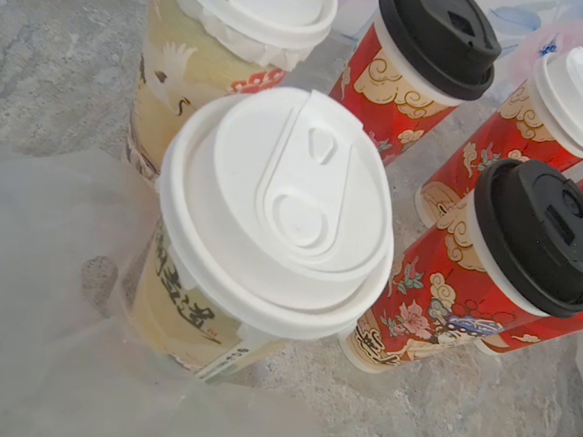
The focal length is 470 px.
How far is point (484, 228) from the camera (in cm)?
23.6
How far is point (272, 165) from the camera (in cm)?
15.0
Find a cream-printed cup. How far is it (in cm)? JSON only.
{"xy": [242, 10], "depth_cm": 19.4}
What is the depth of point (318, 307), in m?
0.149
